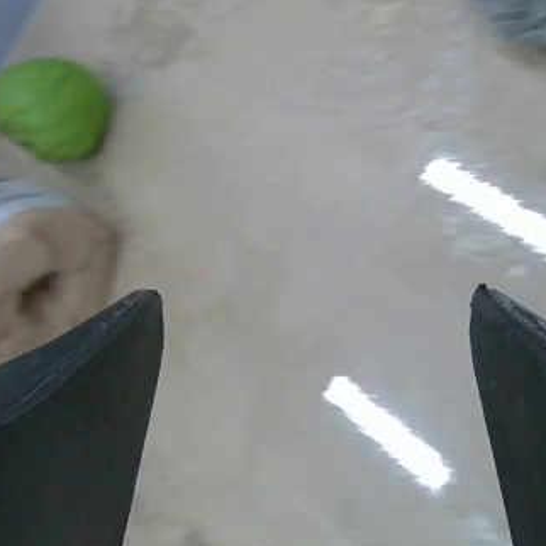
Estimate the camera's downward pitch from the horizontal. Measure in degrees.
56
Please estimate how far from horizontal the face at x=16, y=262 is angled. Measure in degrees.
86
